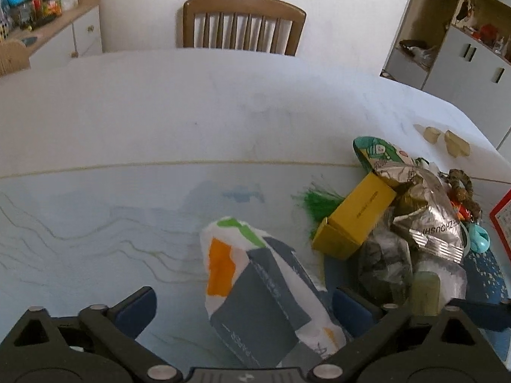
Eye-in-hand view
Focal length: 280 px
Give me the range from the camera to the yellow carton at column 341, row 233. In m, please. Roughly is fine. 0.19 m
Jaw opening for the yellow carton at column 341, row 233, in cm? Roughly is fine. 3 cm
